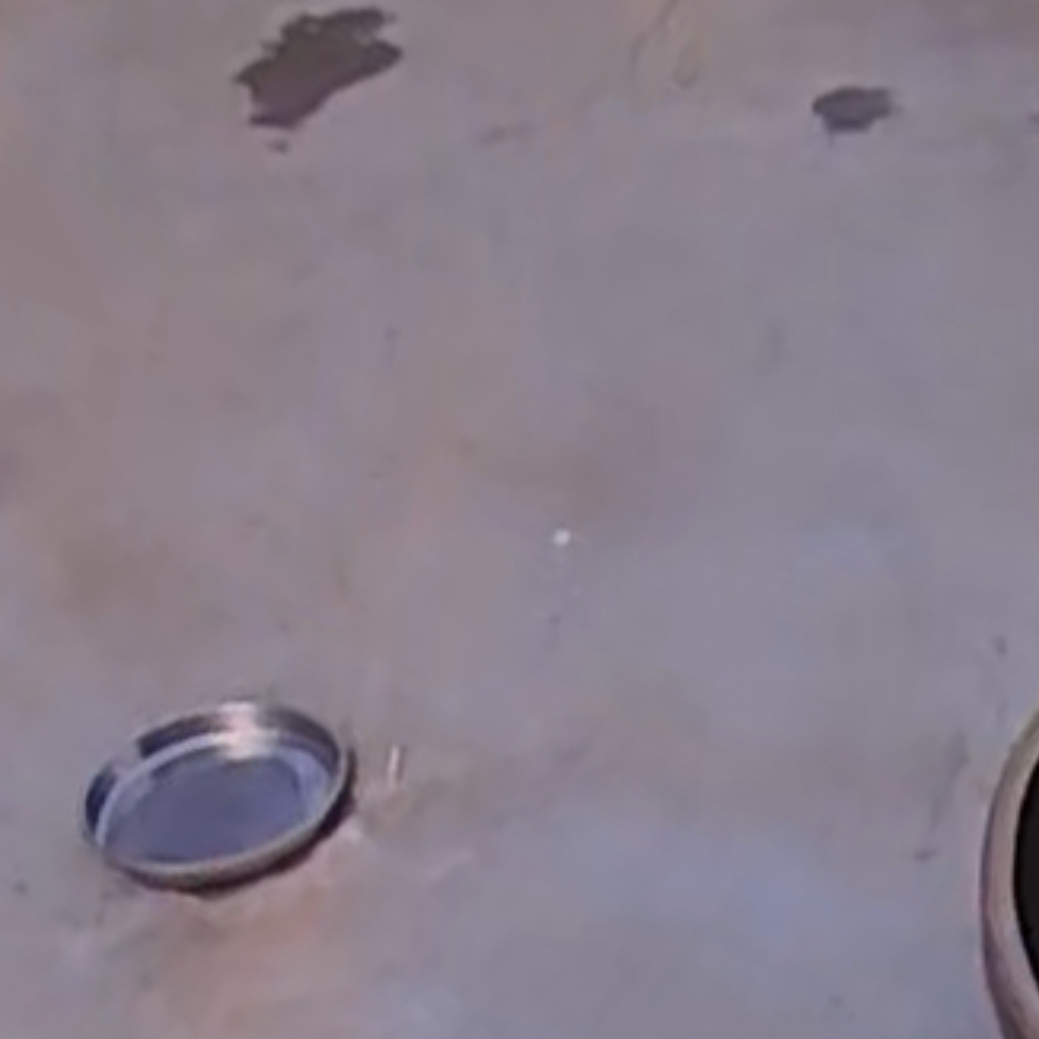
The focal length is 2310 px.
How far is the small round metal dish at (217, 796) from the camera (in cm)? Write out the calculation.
Edges: (86, 837), (352, 749)
Actual size ≈ 14.7 cm
Size in the image = √((352 - 86)² + (837 - 749)²) = 280 px
Distance = focal length · actual size / size in the image = 2310 · 14.7 / 280 = 121.3 cm
